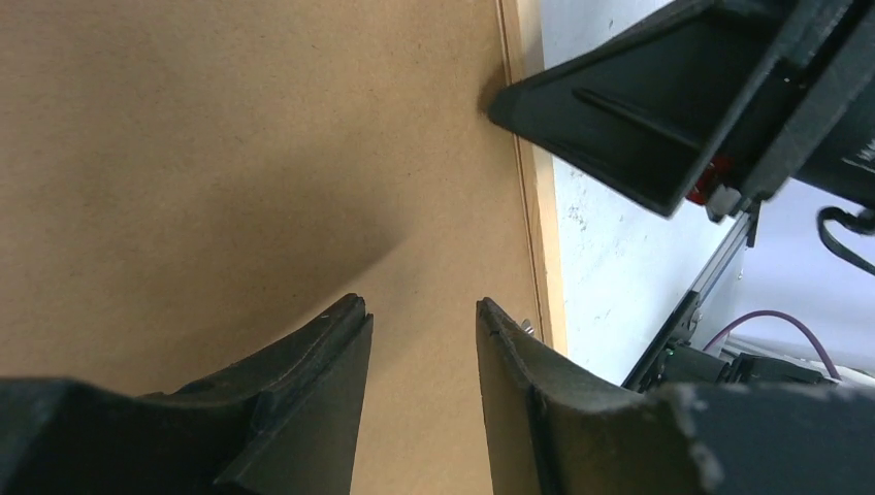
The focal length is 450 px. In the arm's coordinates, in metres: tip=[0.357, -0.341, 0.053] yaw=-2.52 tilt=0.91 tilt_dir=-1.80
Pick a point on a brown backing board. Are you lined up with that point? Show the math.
Brown backing board: at (256, 157)
Spot straight below the gripper: (366, 278)
Offset right in the picture ≈ -0.037 m
Offset up in the picture ≈ 0.048 m
Picture right, in the arm's axes = (cos(yaw), sin(yaw)) = (cos(-2.52), sin(-2.52)) = (-0.813, -0.582)
Picture up, in the arm's axes = (-sin(yaw), cos(yaw)) = (0.582, -0.813)
Move = offset right × picture right + offset up × picture up = -0.037 × (-0.813, -0.582) + 0.048 × (0.582, -0.813) = (0.058, -0.017) m
New position = tip + move = (0.357, -0.341) + (0.058, -0.017) = (0.415, -0.358) m
Distance to move = √(0.058² + (-0.017)²) = 0.060 m
Lined up (within 0.02 m)? 0.060 ≥ 0.02, so no
